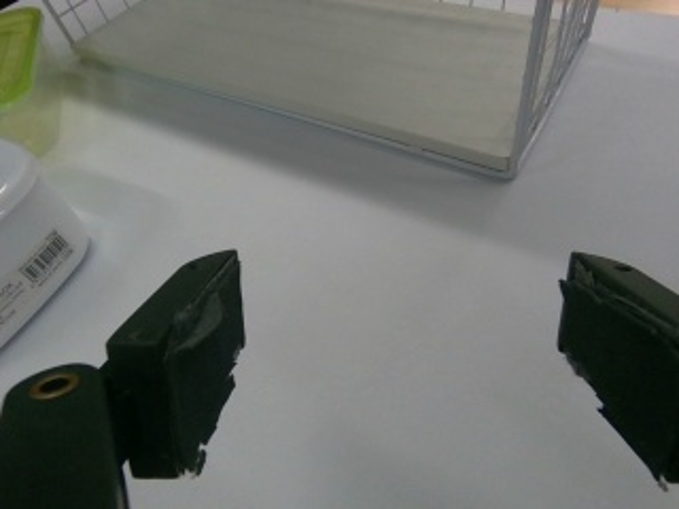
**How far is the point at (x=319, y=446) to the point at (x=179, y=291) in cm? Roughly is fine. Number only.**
13

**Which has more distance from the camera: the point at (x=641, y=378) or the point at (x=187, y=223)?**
point at (x=187, y=223)

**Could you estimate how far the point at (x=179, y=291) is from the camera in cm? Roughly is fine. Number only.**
8

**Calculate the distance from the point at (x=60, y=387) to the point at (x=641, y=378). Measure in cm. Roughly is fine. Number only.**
9

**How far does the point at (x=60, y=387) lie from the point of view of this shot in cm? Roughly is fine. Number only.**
7

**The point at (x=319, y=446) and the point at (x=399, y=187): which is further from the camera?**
point at (x=399, y=187)

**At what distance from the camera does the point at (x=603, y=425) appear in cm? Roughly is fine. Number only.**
17

